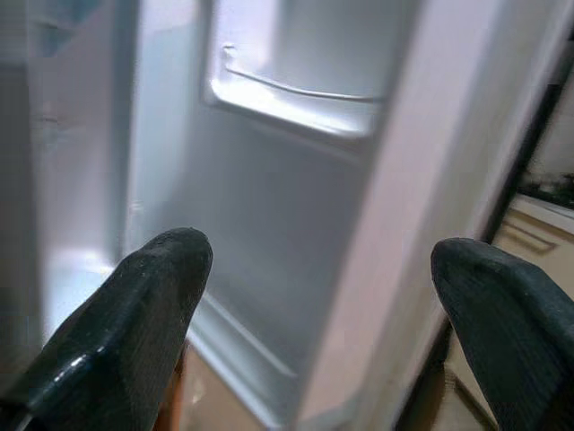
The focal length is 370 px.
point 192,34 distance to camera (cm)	40
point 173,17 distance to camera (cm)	39
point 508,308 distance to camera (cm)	7
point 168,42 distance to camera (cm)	40
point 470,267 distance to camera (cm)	8
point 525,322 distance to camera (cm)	7
